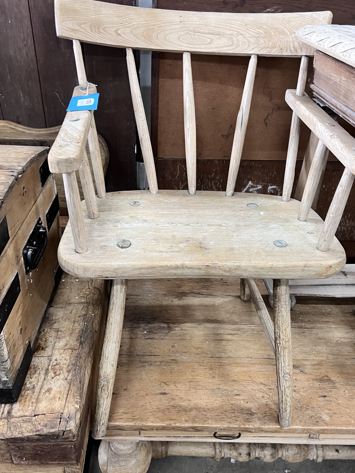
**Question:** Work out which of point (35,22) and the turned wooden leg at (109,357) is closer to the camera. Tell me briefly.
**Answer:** The turned wooden leg at (109,357), by the look of it.

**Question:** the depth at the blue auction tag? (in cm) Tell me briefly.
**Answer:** Close to 107.0cm.

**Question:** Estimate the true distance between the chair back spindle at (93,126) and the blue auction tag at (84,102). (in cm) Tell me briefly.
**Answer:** 11.2cm or so.

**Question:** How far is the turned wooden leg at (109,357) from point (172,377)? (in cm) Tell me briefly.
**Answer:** Looks like 20.9cm.

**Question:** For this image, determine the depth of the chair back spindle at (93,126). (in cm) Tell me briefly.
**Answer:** Looks like 118.0cm.

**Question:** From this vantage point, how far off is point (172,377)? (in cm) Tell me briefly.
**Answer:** It's 123.0cm away.

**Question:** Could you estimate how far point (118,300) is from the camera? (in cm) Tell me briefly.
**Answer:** About 112.4cm.

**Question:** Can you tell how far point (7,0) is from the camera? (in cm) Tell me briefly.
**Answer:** 127.5cm from the camera.

